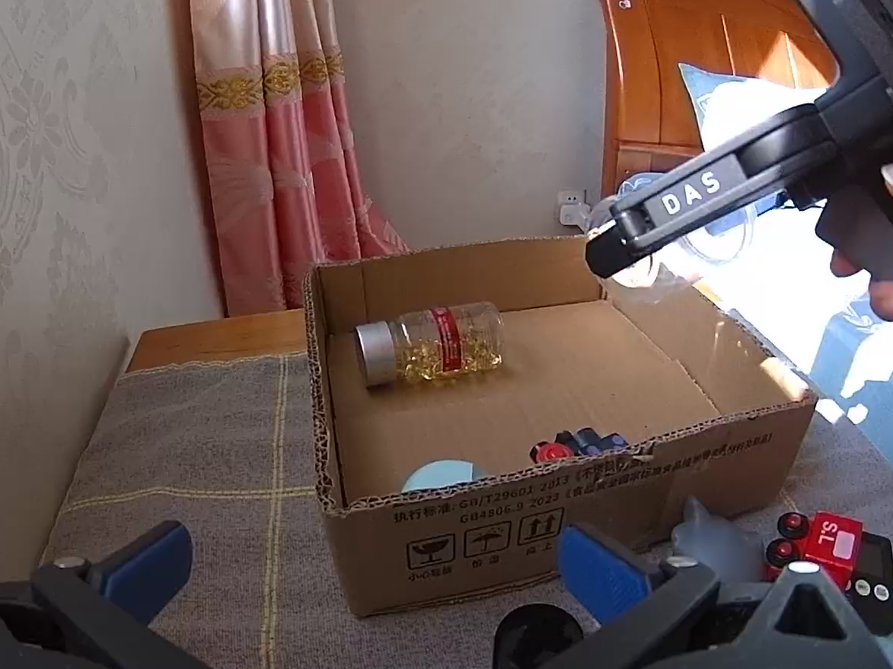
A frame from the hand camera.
the cardboard box at x=535, y=514/the capsule bottle at x=436, y=342 closer to camera: the cardboard box
further back: the grey checked cloth at x=200, y=460 or the red toy truck at x=828, y=544: the grey checked cloth
est. length of the capsule bottle at x=436, y=342: 9.3 cm
the capsule bottle at x=436, y=342 width across: 4.5 cm
